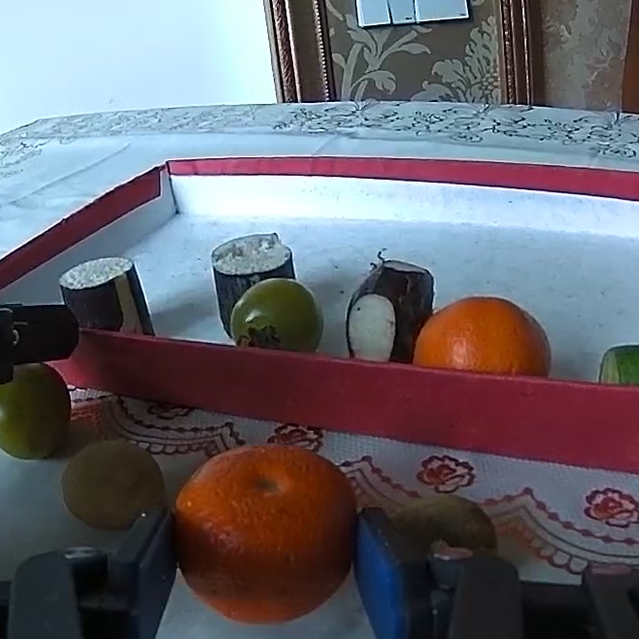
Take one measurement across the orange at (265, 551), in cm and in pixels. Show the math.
Physical span ≈ 3.6 cm
Endpoints: (265, 445), (265, 622)
Apparent span = 622 - 445 = 177 px
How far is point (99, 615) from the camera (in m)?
0.093
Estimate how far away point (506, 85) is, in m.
1.038
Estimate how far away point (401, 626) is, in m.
0.096
